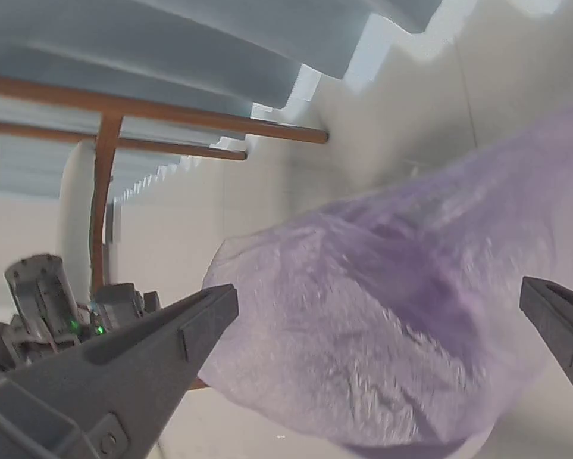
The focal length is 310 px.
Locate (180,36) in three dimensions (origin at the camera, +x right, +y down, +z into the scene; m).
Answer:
(-0.212, -0.327, 0.498)

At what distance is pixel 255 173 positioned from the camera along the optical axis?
85.9 cm

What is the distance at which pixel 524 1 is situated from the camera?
0.263 metres

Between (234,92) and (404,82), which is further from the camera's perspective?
(234,92)

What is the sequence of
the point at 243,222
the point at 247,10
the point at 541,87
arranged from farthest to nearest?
the point at 243,222 > the point at 247,10 > the point at 541,87

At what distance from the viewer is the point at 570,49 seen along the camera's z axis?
23.1 cm

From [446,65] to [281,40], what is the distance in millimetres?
268

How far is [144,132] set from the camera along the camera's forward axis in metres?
0.760

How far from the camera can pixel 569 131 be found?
255 mm

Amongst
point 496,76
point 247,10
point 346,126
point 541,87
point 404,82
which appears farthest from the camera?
point 346,126

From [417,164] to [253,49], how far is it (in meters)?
0.403

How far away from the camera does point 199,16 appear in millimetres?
358

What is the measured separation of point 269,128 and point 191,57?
20.4cm

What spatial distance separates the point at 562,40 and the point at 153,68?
26.27 inches

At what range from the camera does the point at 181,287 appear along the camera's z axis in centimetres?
141.2

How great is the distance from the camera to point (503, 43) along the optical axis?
11.94 inches

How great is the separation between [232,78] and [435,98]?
0.409 metres

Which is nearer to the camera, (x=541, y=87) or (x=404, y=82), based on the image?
(x=541, y=87)

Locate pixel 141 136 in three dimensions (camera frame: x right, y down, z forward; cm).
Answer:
(-37.6, -21.1, 76.7)

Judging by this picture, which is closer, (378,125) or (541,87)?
(541,87)

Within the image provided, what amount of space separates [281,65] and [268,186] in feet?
1.001

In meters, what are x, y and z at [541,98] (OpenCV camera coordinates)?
(0.317, -0.151, 0.278)

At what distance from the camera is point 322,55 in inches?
18.91
